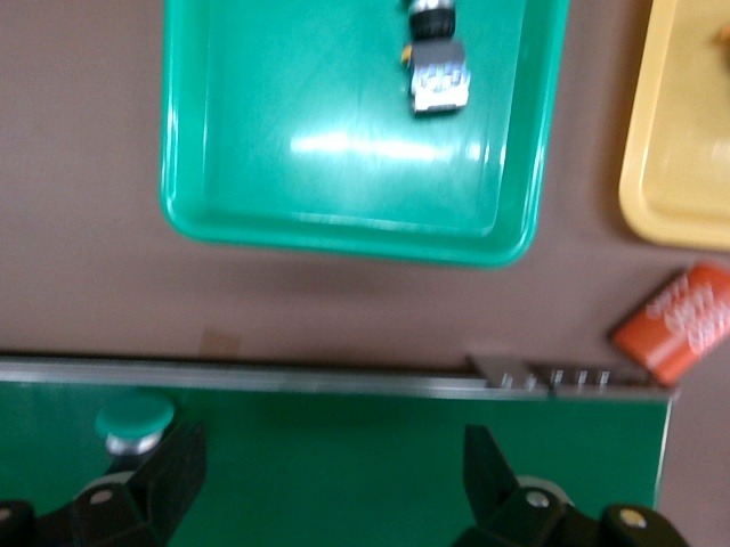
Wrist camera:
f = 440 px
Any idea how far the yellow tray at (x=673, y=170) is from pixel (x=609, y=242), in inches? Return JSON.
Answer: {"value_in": 2.6}
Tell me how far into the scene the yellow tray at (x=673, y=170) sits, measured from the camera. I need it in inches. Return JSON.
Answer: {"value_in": 12.1}
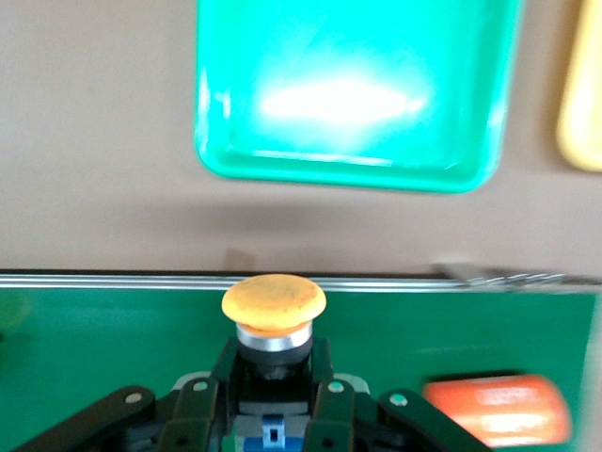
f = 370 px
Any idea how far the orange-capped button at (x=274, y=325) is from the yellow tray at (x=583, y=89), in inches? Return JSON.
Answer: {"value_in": 12.6}
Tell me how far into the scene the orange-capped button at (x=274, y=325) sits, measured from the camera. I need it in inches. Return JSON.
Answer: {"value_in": 5.1}
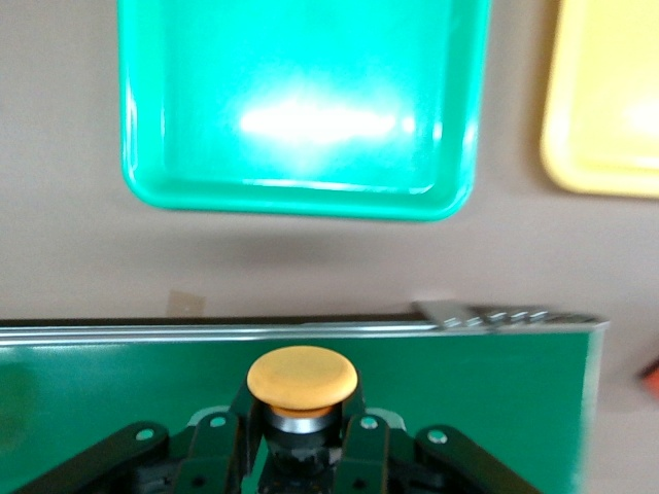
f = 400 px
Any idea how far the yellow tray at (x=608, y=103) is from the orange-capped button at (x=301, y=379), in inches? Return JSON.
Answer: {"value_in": 12.9}
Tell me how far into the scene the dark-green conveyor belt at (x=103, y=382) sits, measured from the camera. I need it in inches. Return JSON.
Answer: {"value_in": 10.1}
